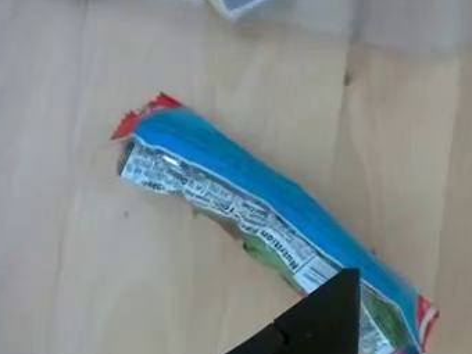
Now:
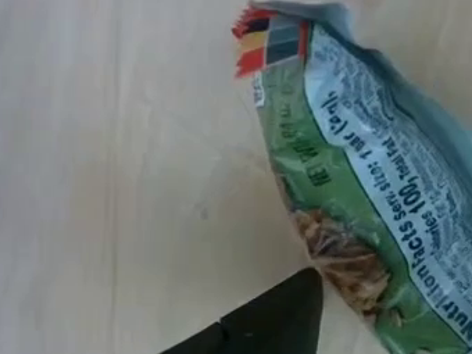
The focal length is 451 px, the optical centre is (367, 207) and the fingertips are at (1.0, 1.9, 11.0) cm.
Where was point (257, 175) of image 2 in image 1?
[159, 193]
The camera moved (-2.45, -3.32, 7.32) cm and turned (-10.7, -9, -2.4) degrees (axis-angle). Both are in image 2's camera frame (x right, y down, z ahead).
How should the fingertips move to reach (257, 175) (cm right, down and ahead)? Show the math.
Match in image 1: (159, 193)
Lens distortion: small
Without the rotation = (159, 193) rotated by (10.7, 9, 2.4) degrees = (238, 103)
Disparity in y = 103 - 175 = -72 px
Pixels from centre = 103 - 207 = -104 px
Depth = (focal length * move down - pixels from centre * move ahead) / disparity = (451 * (-3.32) - (-104) * 7.32) / (-72) = (-1497.32 - (-761.28)) / (-72) = -736.04 / (-72) = 10.2 cm
Right of the camera = (x - centre x) * depth / focal length = (257 - 367) * 10.2 / 451 = -2.5 cm
Down from the camera = (y - centre y) * depth / focal length = (175 - 207) * 10.2 / 451 = -0.7 cm
From the fingertips = (right, down, depth) - fingertips = (-2.5, -0.7, 10.2) - (1.0, 1.9, 11.0) = (-3.5, -2.6, -0.8) cm
If I closed now, would that point be between the fingertips? no
